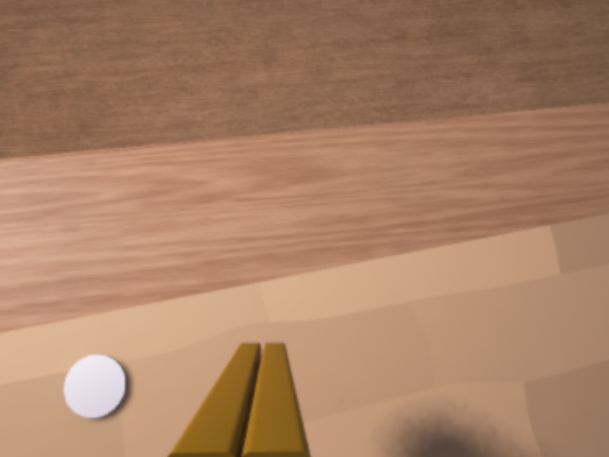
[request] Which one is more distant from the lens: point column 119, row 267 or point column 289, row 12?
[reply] point column 289, row 12
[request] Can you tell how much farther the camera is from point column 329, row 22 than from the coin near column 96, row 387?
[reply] 1062 mm
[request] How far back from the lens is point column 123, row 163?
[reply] 198 mm
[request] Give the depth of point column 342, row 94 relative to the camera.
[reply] 1198 mm
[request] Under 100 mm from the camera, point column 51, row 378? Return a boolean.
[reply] false
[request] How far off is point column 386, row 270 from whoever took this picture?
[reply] 191 mm
